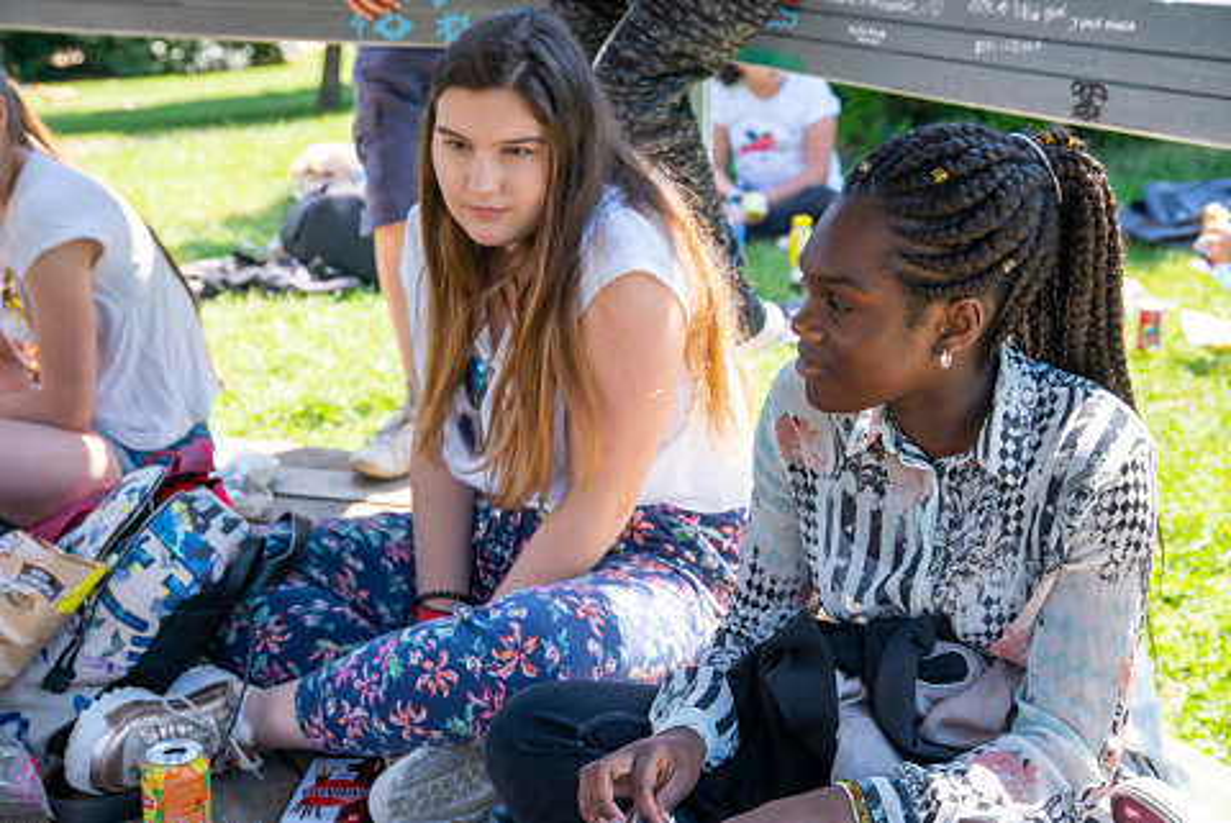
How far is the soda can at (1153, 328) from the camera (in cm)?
494.5
